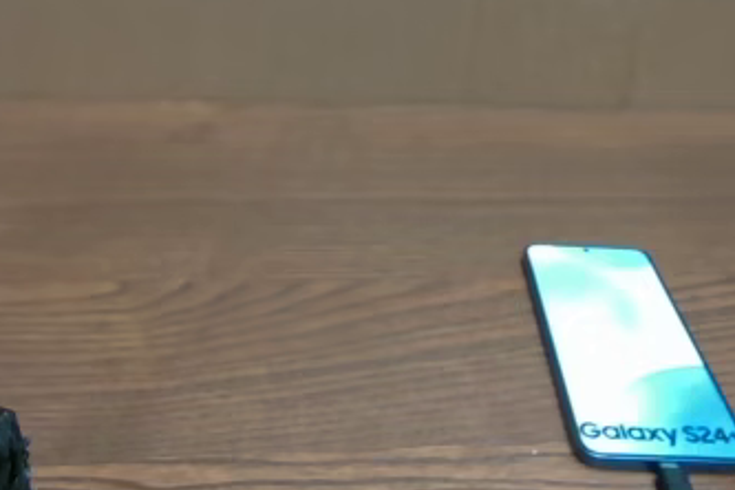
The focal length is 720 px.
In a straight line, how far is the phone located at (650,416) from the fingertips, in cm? The fingertips are 26.5 cm from the phone.
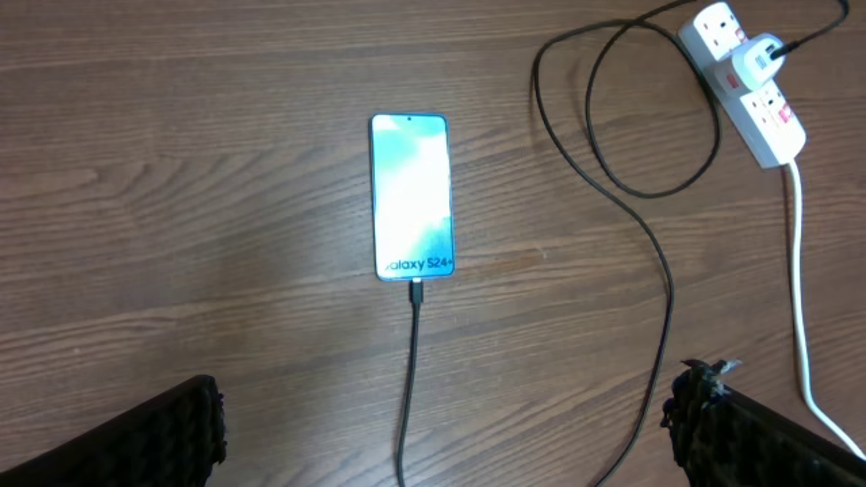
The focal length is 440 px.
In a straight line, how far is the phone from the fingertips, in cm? The fingertips are 34.6 cm from the phone.
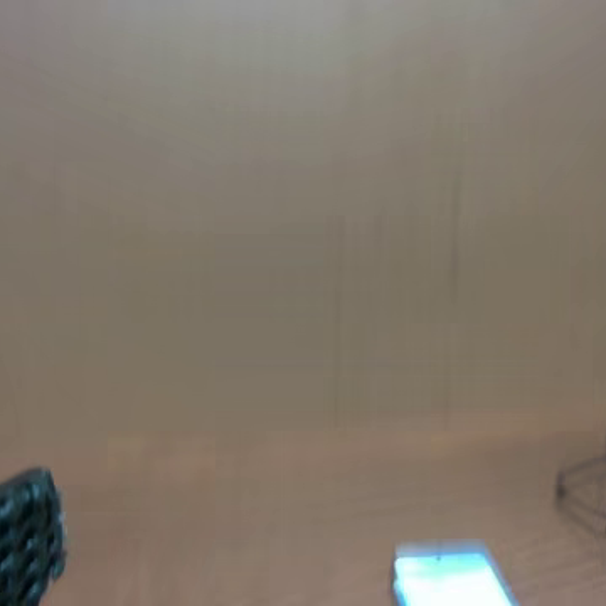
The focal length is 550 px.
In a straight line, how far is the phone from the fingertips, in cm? The fingertips are 36.2 cm from the phone.
